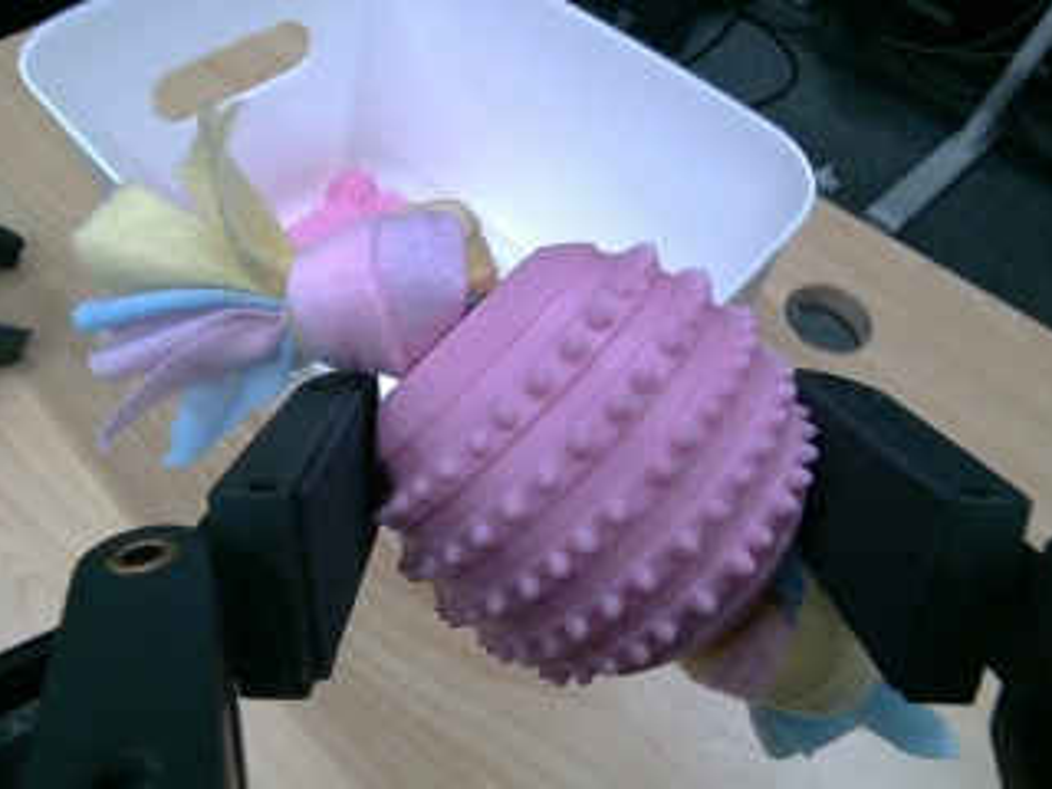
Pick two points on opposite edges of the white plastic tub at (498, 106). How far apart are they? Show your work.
Actual span ≈ 28.3 cm
Edge pixels: (25, 55), (809, 176)
Apparent span = √((809 − 25)² + (176 − 55)²) = 793 px
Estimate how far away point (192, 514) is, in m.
0.319
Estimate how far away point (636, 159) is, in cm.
31.1
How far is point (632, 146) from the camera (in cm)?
30.7
